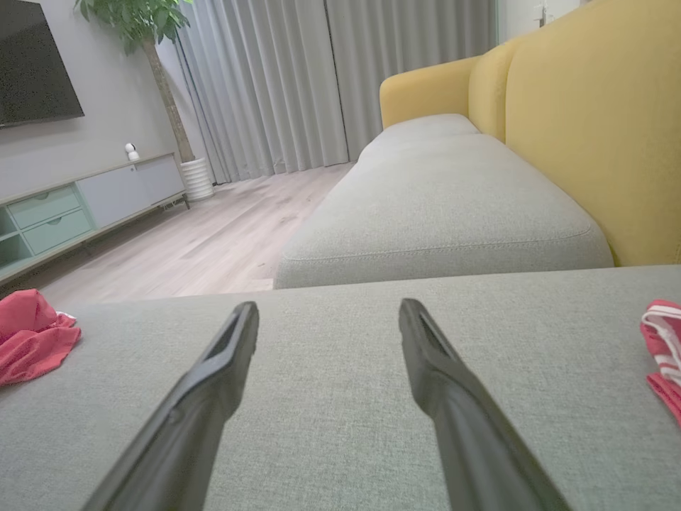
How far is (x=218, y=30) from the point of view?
3551mm

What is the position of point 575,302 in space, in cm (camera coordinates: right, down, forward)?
(20.1, 4.1, 30.2)

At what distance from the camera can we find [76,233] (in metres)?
2.071

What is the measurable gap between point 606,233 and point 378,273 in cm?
36.8

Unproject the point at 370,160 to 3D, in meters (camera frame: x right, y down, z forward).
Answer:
(0.106, -0.338, 1.291)

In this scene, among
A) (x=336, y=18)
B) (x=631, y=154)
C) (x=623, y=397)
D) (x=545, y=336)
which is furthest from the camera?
(x=336, y=18)

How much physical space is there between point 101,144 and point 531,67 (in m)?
2.984

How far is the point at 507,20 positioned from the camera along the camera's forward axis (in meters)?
2.648

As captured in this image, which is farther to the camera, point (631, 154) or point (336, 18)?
point (336, 18)

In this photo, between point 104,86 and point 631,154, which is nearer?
point 631,154

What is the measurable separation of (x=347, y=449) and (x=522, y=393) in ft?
0.375

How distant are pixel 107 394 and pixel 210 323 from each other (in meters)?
0.120

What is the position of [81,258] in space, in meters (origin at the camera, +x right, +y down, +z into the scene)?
(-1.757, 0.018, 2.272)

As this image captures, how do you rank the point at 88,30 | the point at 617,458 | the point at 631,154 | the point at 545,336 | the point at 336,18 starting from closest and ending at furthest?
the point at 617,458 < the point at 545,336 < the point at 631,154 < the point at 88,30 < the point at 336,18

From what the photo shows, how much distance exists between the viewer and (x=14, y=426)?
0.878 feet

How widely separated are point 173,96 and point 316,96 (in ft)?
4.666

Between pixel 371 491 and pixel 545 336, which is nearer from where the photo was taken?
pixel 371 491

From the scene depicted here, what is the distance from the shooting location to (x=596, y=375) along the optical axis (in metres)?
0.220

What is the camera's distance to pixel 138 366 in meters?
0.318

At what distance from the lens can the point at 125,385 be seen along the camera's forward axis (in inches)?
11.53

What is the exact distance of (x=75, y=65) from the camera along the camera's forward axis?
254.3cm

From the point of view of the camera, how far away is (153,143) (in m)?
3.263

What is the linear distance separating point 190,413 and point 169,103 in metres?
3.763
